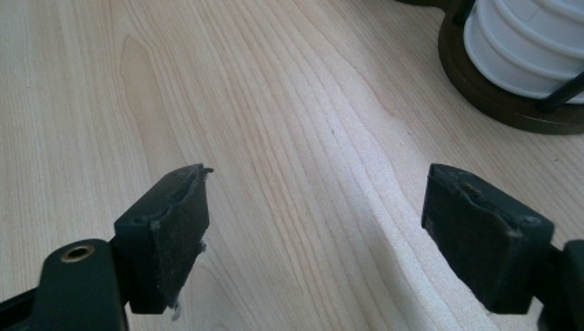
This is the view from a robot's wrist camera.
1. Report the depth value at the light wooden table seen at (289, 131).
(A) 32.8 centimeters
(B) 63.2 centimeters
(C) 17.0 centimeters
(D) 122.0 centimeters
C
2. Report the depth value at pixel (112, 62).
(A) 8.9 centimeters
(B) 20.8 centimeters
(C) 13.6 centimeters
B
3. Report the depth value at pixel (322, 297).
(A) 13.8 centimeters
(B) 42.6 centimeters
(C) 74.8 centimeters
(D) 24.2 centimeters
A
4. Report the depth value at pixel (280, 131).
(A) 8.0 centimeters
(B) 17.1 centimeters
B
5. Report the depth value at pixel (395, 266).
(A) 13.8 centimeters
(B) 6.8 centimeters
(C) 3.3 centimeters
A
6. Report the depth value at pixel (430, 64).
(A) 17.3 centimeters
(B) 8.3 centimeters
A
